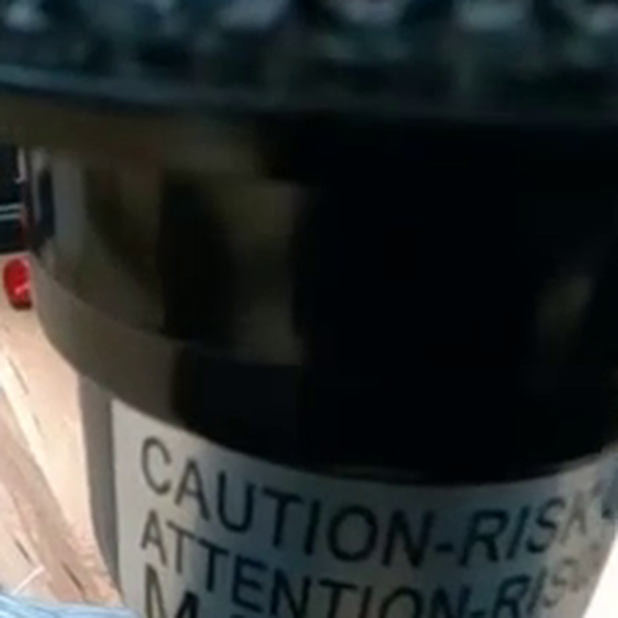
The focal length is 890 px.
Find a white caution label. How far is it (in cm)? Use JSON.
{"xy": [366, 600], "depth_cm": 5.8}
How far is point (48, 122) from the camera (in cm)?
4.4
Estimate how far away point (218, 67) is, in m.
0.043
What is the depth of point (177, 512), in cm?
6.0
